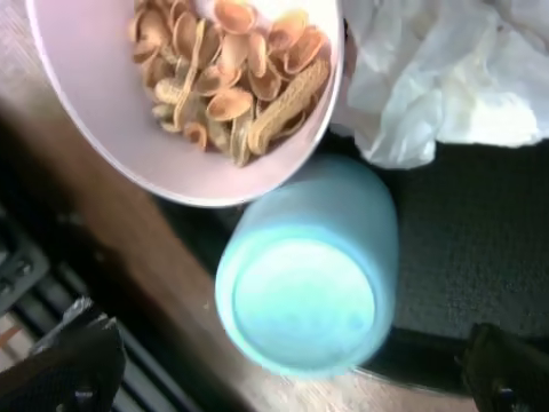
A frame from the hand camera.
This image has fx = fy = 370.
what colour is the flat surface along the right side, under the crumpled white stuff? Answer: black
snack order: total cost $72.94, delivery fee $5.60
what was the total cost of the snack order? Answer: the total cost was $72.94.
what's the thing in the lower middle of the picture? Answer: it's a light blue cup with its round base facing the camera.
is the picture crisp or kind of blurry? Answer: kind of blurry
Determine whether the pale blue cup near [304, 291] is positioned farther from the camera than the pink bowl near [116, 149]. Answer: No
